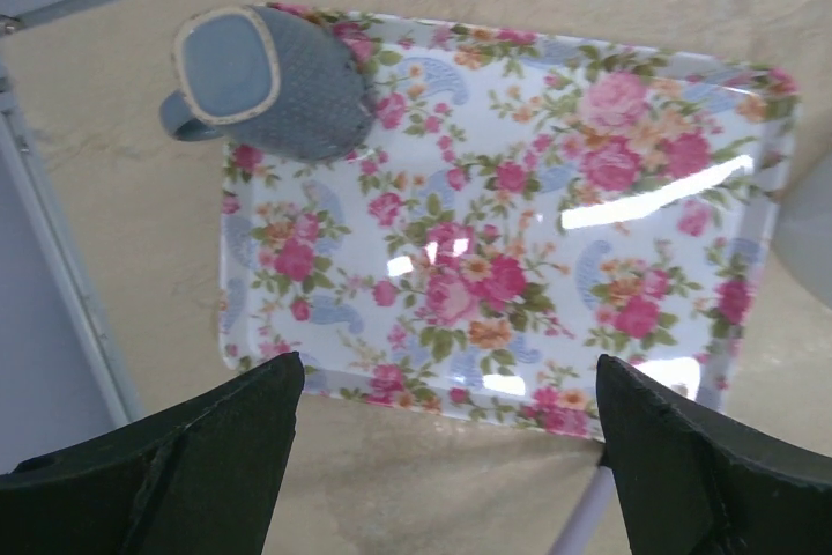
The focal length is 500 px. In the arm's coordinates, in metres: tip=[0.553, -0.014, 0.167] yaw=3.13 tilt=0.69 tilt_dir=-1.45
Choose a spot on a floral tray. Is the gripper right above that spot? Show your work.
Floral tray: at (498, 256)
Where the gripper would land: (484, 284)
Error right in the picture ~ 0.008 m
Error up in the picture ~ 0.016 m
Picture right, in the arm's axes = (cos(yaw), sin(yaw)) = (cos(3.13), sin(3.13)) = (-1.000, 0.012)
Picture up, in the arm's axes = (-sin(yaw), cos(yaw)) = (-0.012, -1.000)
Move = error right * picture right + error up * picture up = 0.008 * (-1.000, 0.012) + 0.016 * (-0.012, -1.000) = (-0.008, -0.016) m
Goal = tip + move = (0.553, -0.014) + (-0.008, -0.016) = (0.545, -0.030) m
Distance to move = sqrt((-0.008)**2 + (-0.016)**2) = 0.018 m
Lined up (within 0.02 m)? 0.018 < 0.02, so yes
